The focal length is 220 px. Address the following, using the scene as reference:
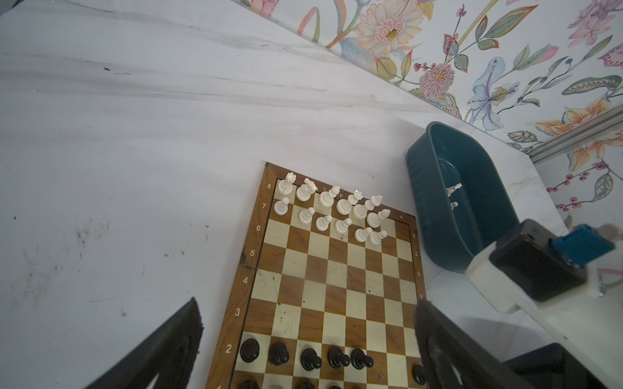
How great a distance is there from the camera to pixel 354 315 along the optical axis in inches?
9.24

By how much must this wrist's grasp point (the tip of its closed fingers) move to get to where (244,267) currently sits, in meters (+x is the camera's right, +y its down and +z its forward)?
(-0.062, 0.021, 0.119)

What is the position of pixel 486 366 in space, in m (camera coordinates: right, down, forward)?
(0.049, 0.046, 0.060)

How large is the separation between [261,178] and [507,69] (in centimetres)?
67.1

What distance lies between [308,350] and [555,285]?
18.1cm

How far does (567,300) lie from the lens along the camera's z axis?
0.366ft

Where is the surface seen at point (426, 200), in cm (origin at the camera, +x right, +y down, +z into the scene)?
(18.5, 1.7, 34.4)

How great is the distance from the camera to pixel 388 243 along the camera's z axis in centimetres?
29.5

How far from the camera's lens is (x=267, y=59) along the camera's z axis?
0.39 m

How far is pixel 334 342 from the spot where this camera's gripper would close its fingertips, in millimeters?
154

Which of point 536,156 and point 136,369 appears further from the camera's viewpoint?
point 536,156

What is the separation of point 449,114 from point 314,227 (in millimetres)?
541

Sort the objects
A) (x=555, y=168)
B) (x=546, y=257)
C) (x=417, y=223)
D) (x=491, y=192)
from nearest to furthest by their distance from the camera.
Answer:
(x=546, y=257) → (x=417, y=223) → (x=491, y=192) → (x=555, y=168)

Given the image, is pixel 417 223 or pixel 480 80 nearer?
pixel 417 223

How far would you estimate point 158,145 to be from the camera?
0.25 m

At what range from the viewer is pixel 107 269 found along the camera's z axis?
0.607 feet

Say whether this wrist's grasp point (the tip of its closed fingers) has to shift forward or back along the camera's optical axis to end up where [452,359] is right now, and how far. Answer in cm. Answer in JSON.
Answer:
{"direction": "back", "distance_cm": 2.3}

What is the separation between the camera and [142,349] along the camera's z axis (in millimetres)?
67

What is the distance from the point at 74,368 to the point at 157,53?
1.083 feet

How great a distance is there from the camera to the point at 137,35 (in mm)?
300

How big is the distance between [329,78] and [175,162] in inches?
12.82

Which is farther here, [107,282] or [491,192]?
[491,192]

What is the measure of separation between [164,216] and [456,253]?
13.80 inches

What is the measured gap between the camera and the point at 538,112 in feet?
2.05

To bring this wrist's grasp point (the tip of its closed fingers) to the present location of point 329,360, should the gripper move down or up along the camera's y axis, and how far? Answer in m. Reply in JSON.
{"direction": "down", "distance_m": 0.100}

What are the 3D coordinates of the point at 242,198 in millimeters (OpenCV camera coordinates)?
(-78, 11, 259)

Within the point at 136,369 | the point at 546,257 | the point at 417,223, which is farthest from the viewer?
the point at 417,223
